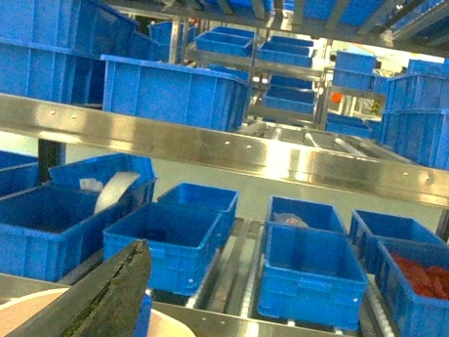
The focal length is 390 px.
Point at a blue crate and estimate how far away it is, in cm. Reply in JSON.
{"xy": [315, 281], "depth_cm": 123.0}
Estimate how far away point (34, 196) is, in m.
1.57
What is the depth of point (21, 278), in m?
1.20
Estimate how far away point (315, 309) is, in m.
1.25
